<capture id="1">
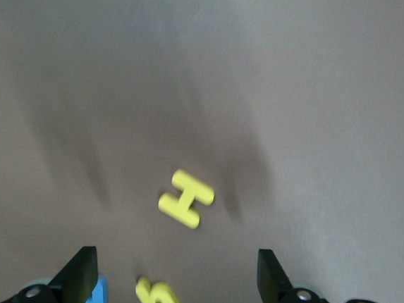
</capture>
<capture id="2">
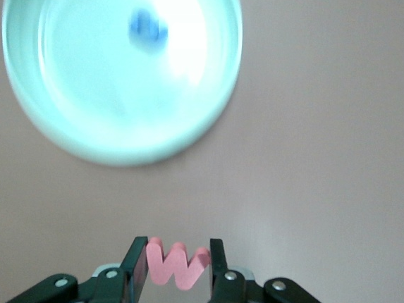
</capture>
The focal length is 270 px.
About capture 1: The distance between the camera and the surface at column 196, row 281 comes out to 204 millimeters.
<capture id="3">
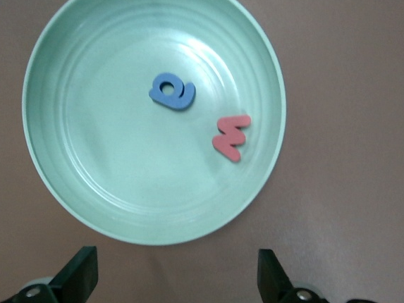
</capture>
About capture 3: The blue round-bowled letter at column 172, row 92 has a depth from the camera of 213 millimeters.
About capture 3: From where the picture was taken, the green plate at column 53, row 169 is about 218 millimeters away.
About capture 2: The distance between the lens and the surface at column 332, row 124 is 260 millimeters.
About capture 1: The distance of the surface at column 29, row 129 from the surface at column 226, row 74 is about 152 millimeters.
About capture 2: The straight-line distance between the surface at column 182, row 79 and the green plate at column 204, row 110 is 36 millimeters.
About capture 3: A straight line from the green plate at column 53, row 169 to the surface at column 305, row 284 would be 229 millimeters long.
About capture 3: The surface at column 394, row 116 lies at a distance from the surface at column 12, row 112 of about 317 millimeters.
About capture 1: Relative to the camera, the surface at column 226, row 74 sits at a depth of 183 millimeters.
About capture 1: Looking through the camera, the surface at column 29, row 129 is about 203 millimeters away.
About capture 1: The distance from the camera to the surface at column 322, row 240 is 190 millimeters.
